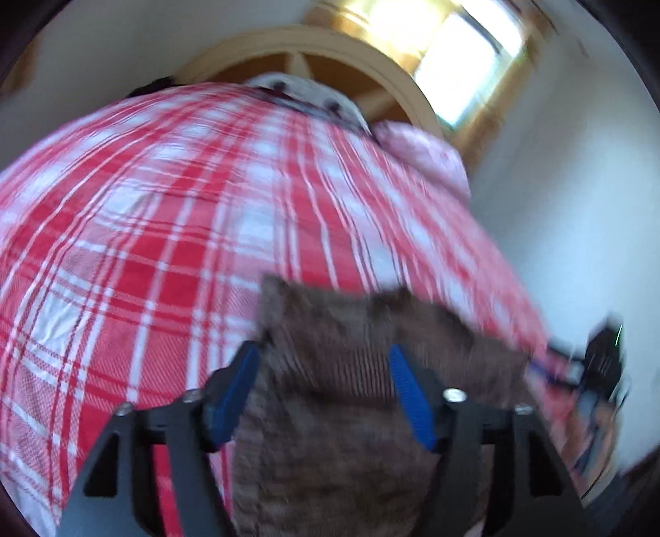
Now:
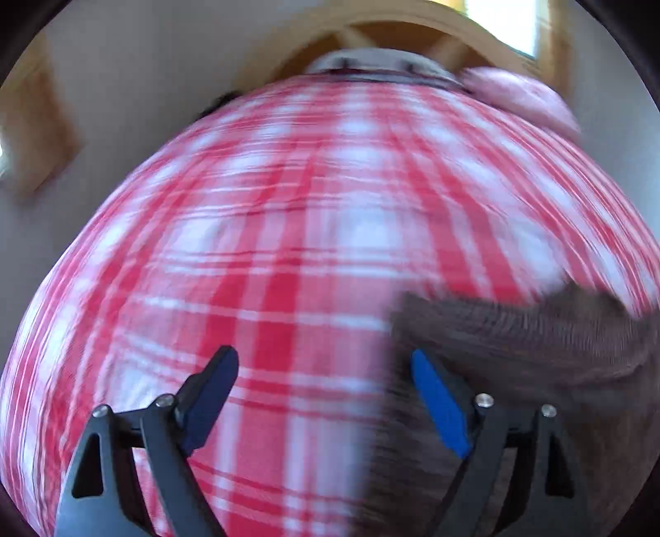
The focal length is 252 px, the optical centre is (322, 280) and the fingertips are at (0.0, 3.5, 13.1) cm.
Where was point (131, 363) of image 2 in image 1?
[54, 292]
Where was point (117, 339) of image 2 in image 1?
[42, 270]
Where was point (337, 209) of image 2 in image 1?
[238, 208]
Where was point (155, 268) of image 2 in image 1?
[87, 219]
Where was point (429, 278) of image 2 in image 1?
[292, 266]
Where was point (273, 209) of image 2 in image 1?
[188, 195]
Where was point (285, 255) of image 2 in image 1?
[194, 230]
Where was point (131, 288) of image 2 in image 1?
[62, 231]
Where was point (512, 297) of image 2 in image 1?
[353, 288]
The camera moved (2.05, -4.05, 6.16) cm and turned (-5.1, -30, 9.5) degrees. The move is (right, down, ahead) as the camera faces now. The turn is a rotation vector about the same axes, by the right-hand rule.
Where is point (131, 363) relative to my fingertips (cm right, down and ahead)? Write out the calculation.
Match in image 1: (54, 292)
Lens distortion: too large to triangulate
Estimated depth ≈ 14.6 cm
Right of the camera ≈ -14.8 cm
Down from the camera ≈ 6.4 cm
Offset = (right, down, depth) − fingertips = (-14.8, 6.4, 14.6) − (0.0, 3.5, 13.1) = (-14.8, 2.9, 1.5) cm
If I closed now, would that point be between the fingertips? no
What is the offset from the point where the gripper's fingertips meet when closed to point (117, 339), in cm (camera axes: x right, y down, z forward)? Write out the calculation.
Match in image 1: (42, 270)
Lens distortion: too large to triangulate
Estimated depth ≈ 15.8 cm
Right of the camera ≈ -17.5 cm
Down from the camera ≈ 5.0 cm
Offset = (right, down, depth) − fingertips = (-17.5, 5.0, 15.8) − (0.0, 3.5, 13.1) = (-17.5, 1.5, 2.7) cm
If I closed now, would that point be between the fingertips? no
